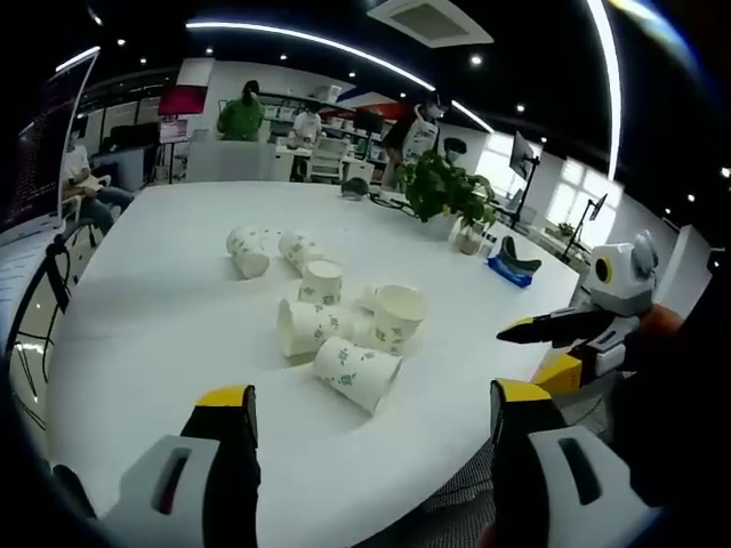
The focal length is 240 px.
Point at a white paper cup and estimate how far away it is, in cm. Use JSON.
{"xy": [400, 314], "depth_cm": 29.2}
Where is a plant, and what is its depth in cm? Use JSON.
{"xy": [438, 187], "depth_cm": 73.4}
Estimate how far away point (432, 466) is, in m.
0.200
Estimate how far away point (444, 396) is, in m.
0.293
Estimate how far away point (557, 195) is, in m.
3.938
